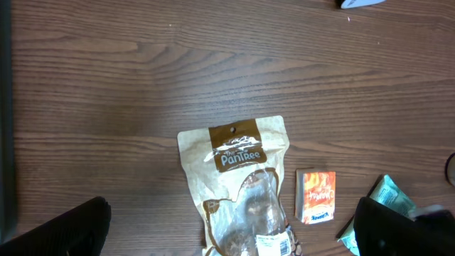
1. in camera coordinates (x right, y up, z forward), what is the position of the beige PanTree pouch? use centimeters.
(0.4, -3.3, 30.7)
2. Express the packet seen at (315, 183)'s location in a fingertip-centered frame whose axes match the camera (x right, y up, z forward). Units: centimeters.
(12.6, -4.6, 23.6)
